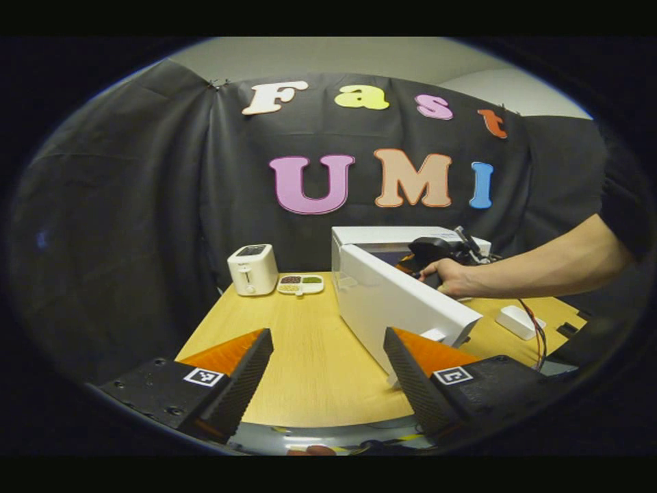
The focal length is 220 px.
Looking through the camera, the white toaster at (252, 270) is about 644mm away.
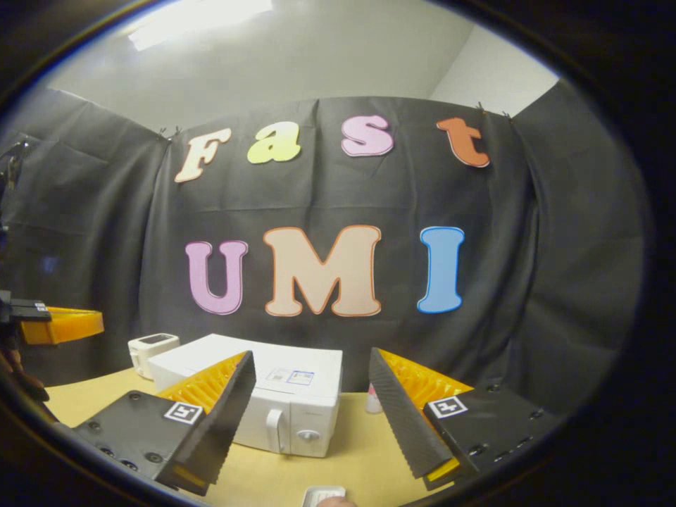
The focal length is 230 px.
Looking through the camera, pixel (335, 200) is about 701mm away.
